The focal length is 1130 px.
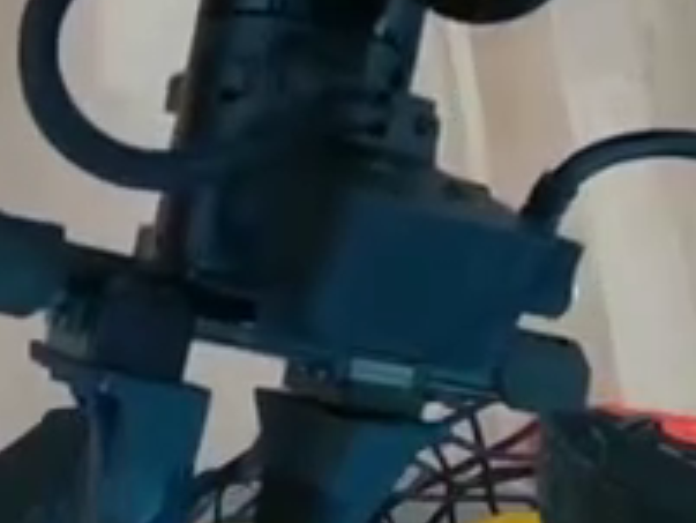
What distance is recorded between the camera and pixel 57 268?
0.777 ft

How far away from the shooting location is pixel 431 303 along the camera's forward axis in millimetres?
231

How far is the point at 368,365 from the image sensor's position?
0.779 ft

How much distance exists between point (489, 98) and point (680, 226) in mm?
112

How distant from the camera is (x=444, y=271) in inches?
9.03

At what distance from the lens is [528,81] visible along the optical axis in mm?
588

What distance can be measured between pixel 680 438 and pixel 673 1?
0.840ft

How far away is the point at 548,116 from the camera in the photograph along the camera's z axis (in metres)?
0.58

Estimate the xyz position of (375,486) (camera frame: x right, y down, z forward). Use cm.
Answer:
(0.6, 5.5, 27.5)

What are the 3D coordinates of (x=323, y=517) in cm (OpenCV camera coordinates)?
(-0.7, 6.2, 27.5)

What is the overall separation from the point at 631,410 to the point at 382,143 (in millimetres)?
304

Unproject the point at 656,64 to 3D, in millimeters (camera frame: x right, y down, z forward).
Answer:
(160, -104, 616)

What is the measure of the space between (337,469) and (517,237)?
7.5 cm

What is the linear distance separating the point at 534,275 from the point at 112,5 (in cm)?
36.0

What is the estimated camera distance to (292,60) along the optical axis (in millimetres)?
261

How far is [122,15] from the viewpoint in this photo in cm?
53.5

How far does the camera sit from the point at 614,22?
620 mm
